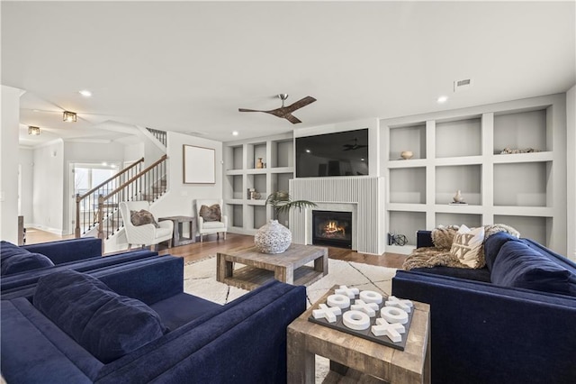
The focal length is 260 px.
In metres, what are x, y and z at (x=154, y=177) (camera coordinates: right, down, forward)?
(-3.62, -0.40, 7.03)

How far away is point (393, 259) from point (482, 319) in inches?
136

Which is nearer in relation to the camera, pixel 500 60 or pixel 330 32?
pixel 330 32

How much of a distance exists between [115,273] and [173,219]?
13.6ft

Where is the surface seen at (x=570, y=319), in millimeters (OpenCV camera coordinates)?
(1248, 563, 1146)

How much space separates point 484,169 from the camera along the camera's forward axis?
4.28 m

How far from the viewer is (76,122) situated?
17.3 ft

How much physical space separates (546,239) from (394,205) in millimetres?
2295

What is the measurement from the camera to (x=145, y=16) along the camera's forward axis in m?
2.09

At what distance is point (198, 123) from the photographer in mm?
5496

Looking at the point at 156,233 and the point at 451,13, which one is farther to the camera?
the point at 156,233

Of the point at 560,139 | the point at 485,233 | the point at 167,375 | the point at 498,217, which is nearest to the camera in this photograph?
the point at 167,375

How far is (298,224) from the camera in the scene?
5.89 metres

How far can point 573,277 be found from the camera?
4.45 ft

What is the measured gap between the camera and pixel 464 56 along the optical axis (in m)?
2.71

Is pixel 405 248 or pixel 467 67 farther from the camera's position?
pixel 405 248

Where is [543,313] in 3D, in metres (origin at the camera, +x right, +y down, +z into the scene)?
(1.17, 0.56, 1.19)

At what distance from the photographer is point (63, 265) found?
1.83m

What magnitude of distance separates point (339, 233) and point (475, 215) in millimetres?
2483

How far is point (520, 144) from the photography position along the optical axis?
14.1 feet

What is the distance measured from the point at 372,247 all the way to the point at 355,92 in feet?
9.34

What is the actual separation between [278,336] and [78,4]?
8.77ft

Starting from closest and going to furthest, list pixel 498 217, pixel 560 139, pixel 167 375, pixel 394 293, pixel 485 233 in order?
pixel 167 375 < pixel 394 293 < pixel 485 233 < pixel 560 139 < pixel 498 217
